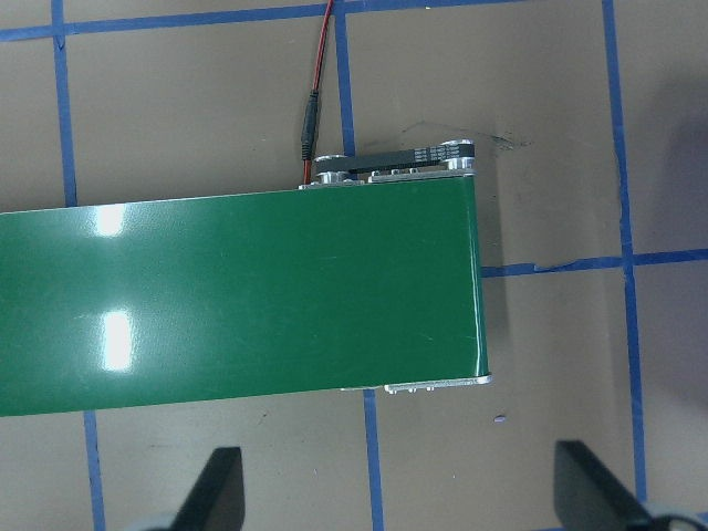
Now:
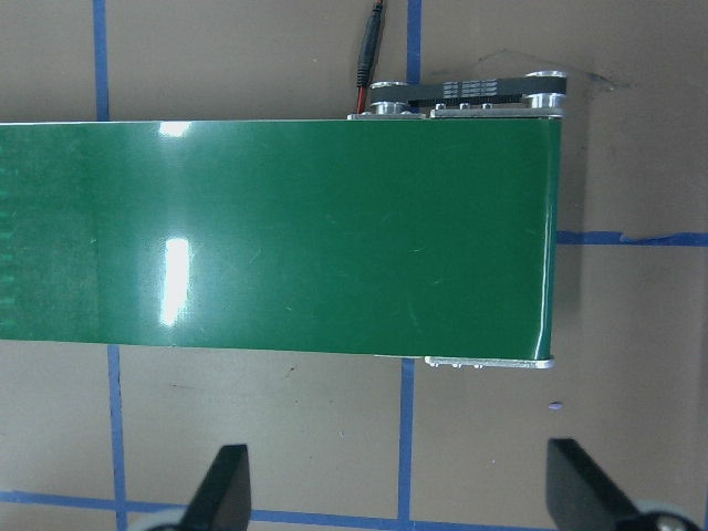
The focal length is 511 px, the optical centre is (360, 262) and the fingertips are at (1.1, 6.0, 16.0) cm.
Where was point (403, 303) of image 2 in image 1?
[360, 340]
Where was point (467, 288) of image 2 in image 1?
[413, 321]
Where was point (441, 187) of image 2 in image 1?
[382, 240]
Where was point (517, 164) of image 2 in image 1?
[442, 216]
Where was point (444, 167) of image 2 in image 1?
[383, 223]
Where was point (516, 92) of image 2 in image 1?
[435, 158]
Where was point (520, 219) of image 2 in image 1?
[450, 260]
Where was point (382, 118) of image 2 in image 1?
[327, 187]
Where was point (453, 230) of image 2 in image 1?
[395, 275]
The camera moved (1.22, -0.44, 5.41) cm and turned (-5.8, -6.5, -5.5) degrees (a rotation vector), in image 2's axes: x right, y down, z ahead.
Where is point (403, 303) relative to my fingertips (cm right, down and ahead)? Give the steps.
Match in image 1: (360, 340)
Lens distortion: small, but the point shifts too little to triangulate reliably
Estimated depth ≈ 33.1 cm
Right of the camera = (x - centre x) × depth / focal length = (403 - 360) × 33.1 / 511 = 2.8 cm
Down from the camera = (y - centre y) × depth / focal length = (303 - 262) × 33.1 / 511 = 2.7 cm
From the fingertips = (right, down, depth) - fingertips = (2.8, 2.7, 33.1) - (1.1, 6.0, 16.0) = (1.7, -3.3, 17.1) cm
Between the fingers? no
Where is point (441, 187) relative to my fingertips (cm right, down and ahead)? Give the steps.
Match in image 1: (382, 240)
Lens distortion: small
With the camera's turn undone = (382, 240) rotated by (5.8, 6.5, 5.5) degrees = (446, 192)
Parallax in x = 446 - 441 = 5 px, too small to triangulate
Estimated depth ≈ 32.1 cm
Right of the camera = (x - centre x) × depth / focal length = (441 - 360) × 32.1 / 511 = 5.1 cm
Down from the camera = (y - centre y) × depth / focal length = (187 - 262) × 32.1 / 511 = -4.7 cm
From the fingertips = (right, down, depth) - fingertips = (5.1, -4.7, 32.1) - (1.1, 6.0, 16.0) = (4.0, -10.7, 16.1) cm
Between the fingers? no
